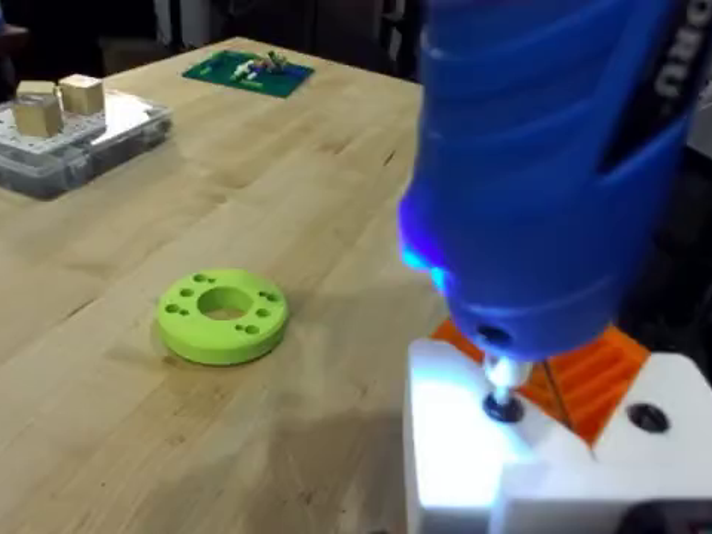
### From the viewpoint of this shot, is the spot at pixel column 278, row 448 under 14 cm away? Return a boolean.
false

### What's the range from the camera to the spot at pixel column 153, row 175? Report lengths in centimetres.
Roughly 57.4 cm from the viewpoint.

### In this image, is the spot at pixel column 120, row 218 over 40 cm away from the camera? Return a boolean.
true

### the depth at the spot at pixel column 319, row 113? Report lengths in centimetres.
The spot at pixel column 319, row 113 sits about 79.4 cm away.

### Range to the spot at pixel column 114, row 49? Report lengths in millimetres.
2771 mm.

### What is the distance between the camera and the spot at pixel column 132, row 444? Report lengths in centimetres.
Maybe 31.8 cm.

